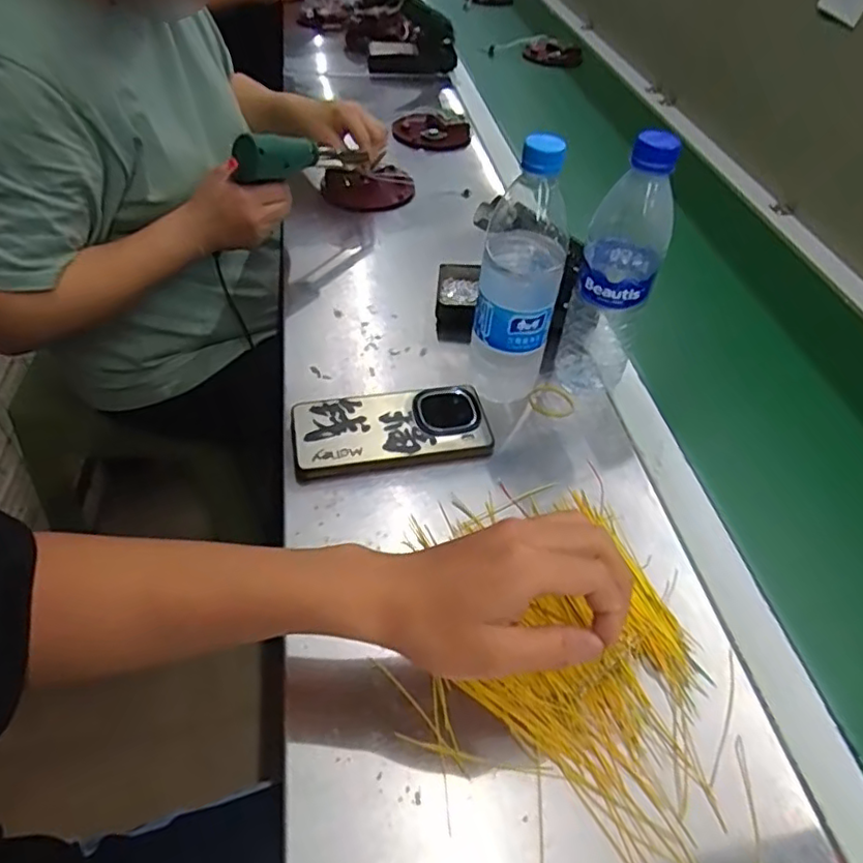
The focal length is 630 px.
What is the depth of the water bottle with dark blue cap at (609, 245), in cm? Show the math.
Edge pixels: (665, 130), (576, 393)
Physical span across the line of sight ≈ 22.9 cm
Apparent span = √((665 − 576)² + (393 − 130)²) = 278 px
Depth = focal length × physical span ÷ apparent span = 630 × 22.9 ÷ 278 = 51.9 cm
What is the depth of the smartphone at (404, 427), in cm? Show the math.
Edge pixels: (292, 444), (487, 418)
Physical span across the line of sight ≈ 16.6 cm
Apparent span = √((487 − 292)² + (444 − 418)²) = 197 px
Depth = focal length × physical span ÷ apparent span = 630 × 16.6 ÷ 197 = 53.1 cm
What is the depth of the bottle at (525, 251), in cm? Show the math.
Edge pixels: (545, 133), (499, 402)
Physical span across the line of sight ≈ 22.0 cm
Apparent span = √((545 − 499)² + (402 − 133)²) = 273 px
Depth = focal length × physical span ÷ apparent span = 630 × 22.0 ÷ 273 = 50.8 cm
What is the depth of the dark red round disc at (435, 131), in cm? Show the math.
Edge pixels: (391, 131), (471, 131)
Physical span across the line of sight ≈ 11.8 cm
Apparent span = 471 − 391 = 80 px
Depth = focal length × physical span ÷ apparent span = 630 × 11.8 ÷ 80 = 92.9 cm
